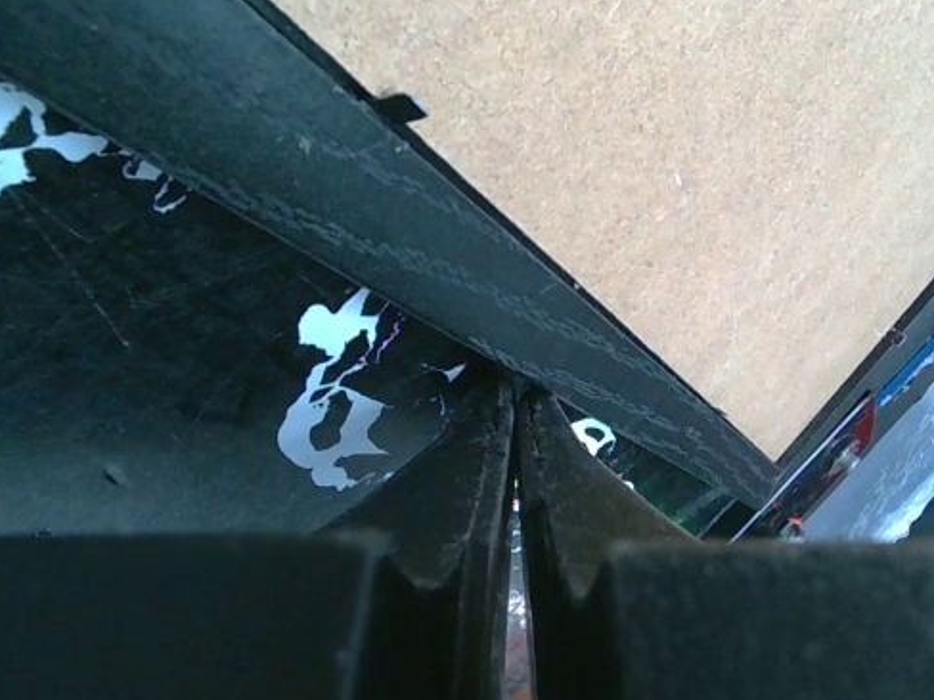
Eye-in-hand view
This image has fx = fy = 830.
[request] Which direction, left or right, aligns the end effector with the brown board located at column 747, row 39?
a) right
b) left
[reply] a) right
[request] How far must the end effector move forward until its tips are level with the brown board located at column 747, row 39? No need to be exact.
[reply] 3 centimetres
